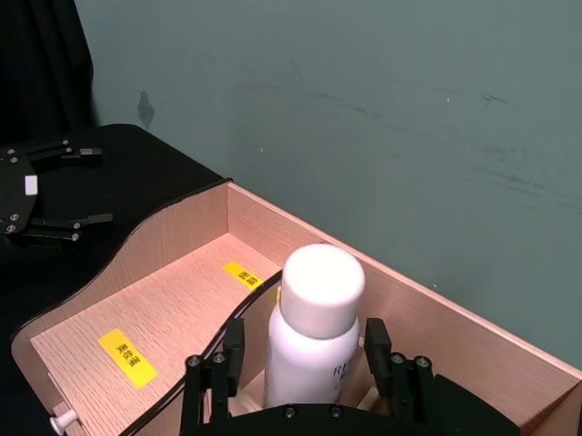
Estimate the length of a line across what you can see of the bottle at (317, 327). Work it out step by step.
True size ≈ 4.0 cm
Edges: (270, 322), (358, 332)
Size in pixels = √((358 − 270)² + (332 − 322)²) = 89 px
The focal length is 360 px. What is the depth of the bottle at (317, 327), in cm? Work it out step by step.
Distance = focal length × true size ÷ size in pixels = 360 × 4.0 ÷ 89 = 16.2 cm
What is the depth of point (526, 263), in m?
0.327
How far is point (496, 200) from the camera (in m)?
0.325
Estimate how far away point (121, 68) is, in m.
0.719
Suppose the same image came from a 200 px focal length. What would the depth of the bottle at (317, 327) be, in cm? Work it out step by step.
Distance = focal length × true size ÷ size in pixels = 200 × 4.0 ÷ 89 = 9.0 cm
